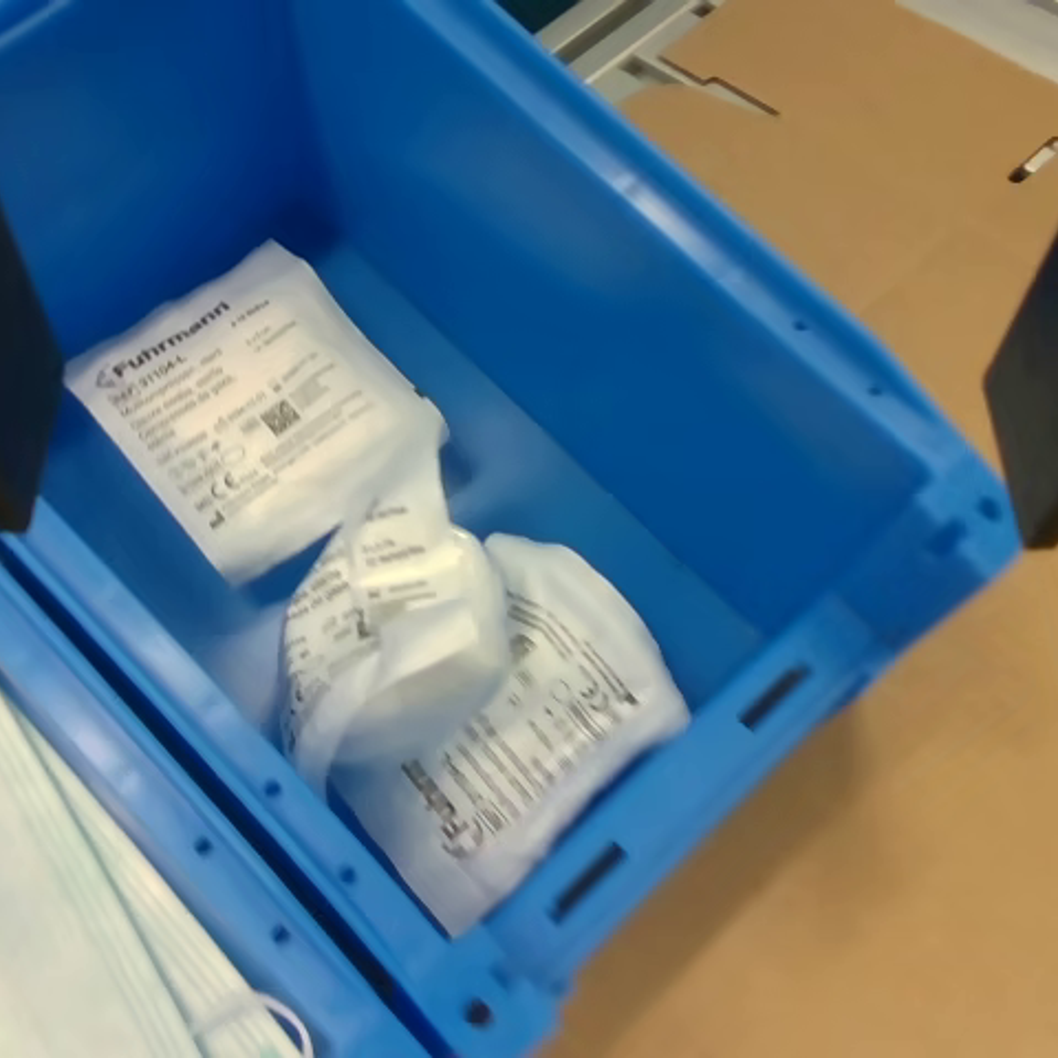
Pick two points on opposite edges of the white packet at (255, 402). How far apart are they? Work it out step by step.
Actual span ≈ 7.0 cm
Edges: (152, 486), (352, 324)
Span in the image = sqrt((352 - 152)^2 + (486 - 324)^2) = 257 px
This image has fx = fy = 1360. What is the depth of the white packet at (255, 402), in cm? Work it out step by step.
Depth = focal length * actual span / span in the image = 1360 * 7.0 / 257 = 37.0 cm
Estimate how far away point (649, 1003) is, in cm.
32.9
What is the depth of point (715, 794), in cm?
29.4
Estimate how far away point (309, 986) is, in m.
0.22
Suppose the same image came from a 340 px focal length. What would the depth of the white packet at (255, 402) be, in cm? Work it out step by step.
Depth = focal length * actual span / span in the image = 340 * 7.0 / 257 = 9.3 cm
